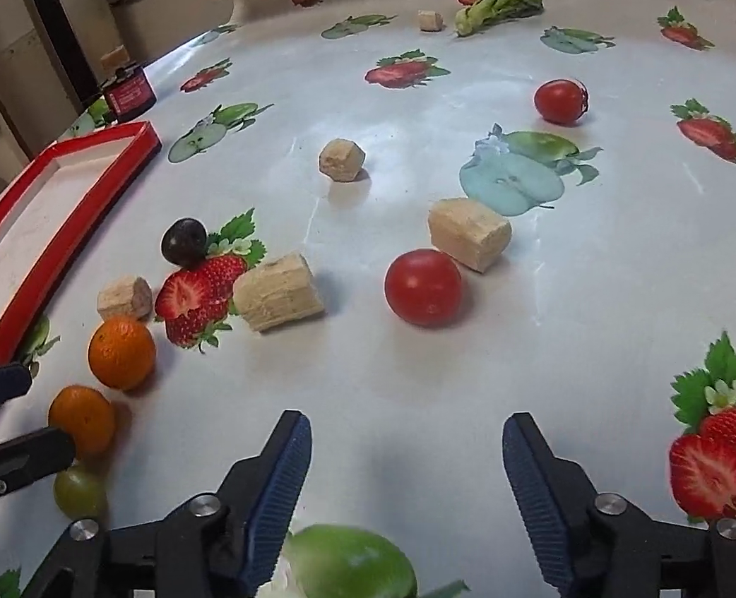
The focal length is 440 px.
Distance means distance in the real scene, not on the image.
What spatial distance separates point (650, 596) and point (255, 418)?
15.8 cm

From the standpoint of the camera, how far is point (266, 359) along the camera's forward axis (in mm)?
191

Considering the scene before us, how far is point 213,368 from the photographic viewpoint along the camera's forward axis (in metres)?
0.19

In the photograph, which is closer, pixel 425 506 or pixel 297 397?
pixel 425 506

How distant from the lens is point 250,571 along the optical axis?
6.5 centimetres

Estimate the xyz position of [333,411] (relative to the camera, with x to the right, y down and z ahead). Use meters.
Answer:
(-0.014, 0.045, 0.169)

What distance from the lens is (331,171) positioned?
0.25 meters

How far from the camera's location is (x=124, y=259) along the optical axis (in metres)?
0.26

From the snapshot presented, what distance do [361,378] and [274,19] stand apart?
0.63m

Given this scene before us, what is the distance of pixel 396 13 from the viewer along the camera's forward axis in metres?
0.48

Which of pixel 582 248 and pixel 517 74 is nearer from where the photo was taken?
pixel 582 248

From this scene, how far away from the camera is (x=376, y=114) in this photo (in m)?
0.30

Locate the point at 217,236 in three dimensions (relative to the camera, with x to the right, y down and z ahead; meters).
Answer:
(-0.091, -0.038, 0.252)

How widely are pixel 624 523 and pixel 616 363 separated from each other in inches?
4.22

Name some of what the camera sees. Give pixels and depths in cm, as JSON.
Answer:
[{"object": "tomato", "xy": [424, 287], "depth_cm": 17.0}]

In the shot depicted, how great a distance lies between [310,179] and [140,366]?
0.15 metres

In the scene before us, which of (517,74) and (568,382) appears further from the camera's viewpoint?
(517,74)

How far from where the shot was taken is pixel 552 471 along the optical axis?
0.274 feet
